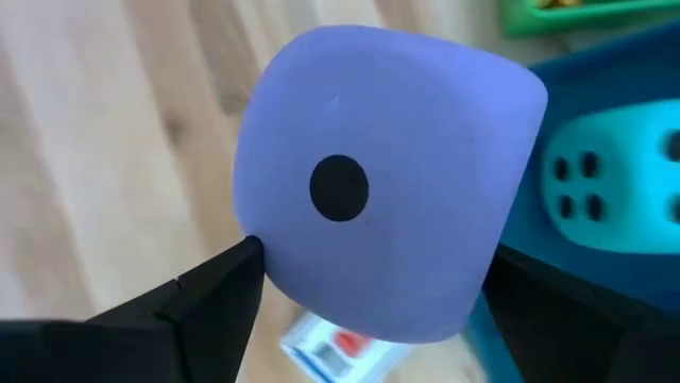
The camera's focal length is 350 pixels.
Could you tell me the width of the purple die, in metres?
0.071m
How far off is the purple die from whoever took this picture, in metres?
0.080m
